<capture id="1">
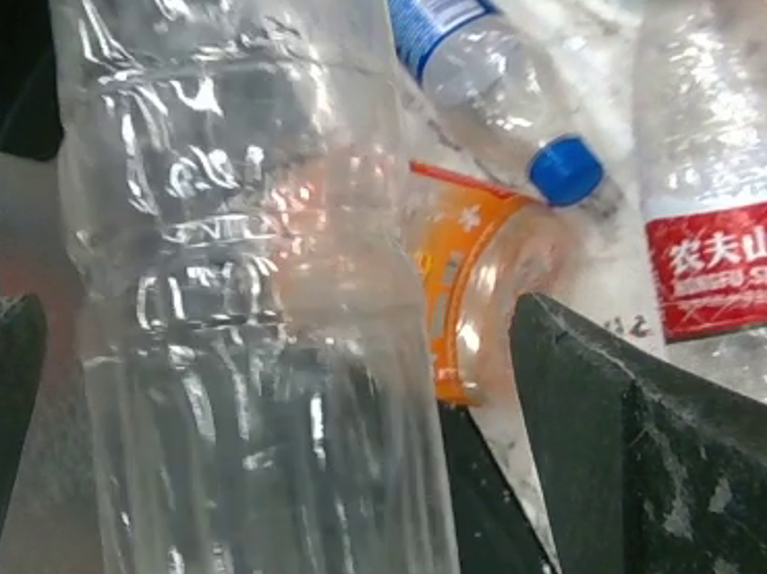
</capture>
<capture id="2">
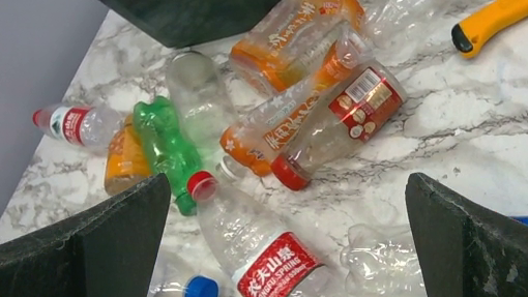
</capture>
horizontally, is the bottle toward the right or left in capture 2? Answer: Right.
